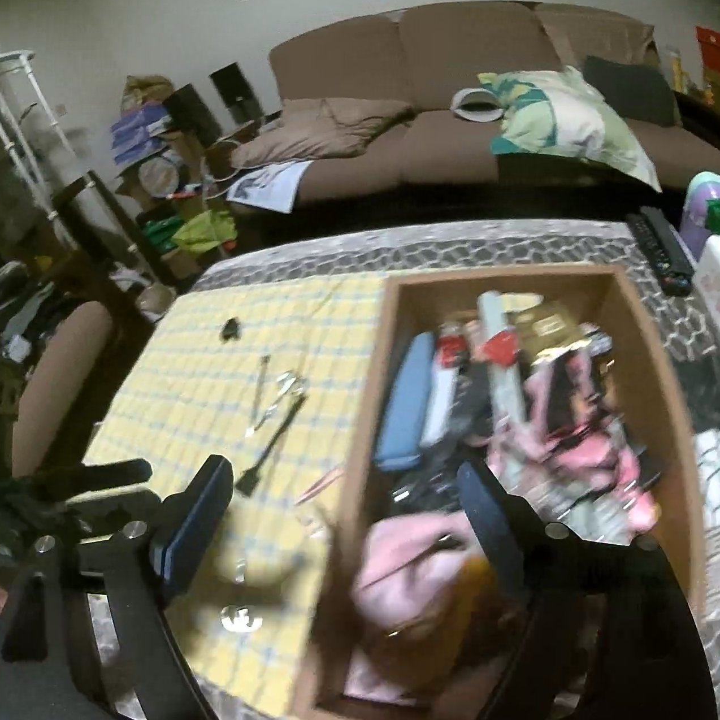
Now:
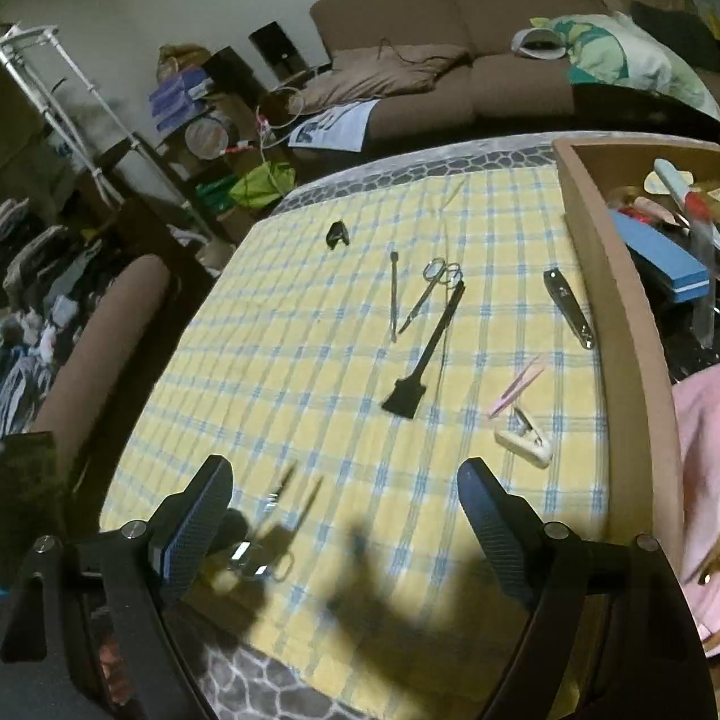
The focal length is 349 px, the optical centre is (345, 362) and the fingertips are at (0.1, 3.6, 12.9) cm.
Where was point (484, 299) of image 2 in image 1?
[317, 410]
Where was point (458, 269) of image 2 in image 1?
[306, 380]
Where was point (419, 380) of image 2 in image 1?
[257, 472]
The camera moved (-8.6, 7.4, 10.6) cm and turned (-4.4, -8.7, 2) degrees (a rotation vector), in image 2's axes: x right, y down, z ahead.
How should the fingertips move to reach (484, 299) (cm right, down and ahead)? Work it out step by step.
Match in image 1: (317, 410)
Lens distortion: too large to triangulate
Estimated depth ~ 26.4 cm
Right of the camera ~ 11.2 cm
Down from the camera ~ -5.2 cm
Offset = (right, down, depth) - fingertips = (11.2, -5.2, 26.4) - (0.1, 3.6, 12.9) = (11.1, -8.8, 13.5) cm
If I closed now, would that point be between the fingertips? no
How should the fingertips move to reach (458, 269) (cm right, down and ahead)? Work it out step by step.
Match in image 1: (306, 380)
Lens distortion: too large to triangulate
Estimated depth ~ 29.4 cm
Right of the camera ~ 10.2 cm
Down from the camera ~ -8.4 cm
Offset = (right, down, depth) - fingertips = (10.2, -8.4, 29.4) - (0.1, 3.6, 12.9) = (10.1, -12.0, 16.5) cm
If I closed now, would that point be between the fingertips? no
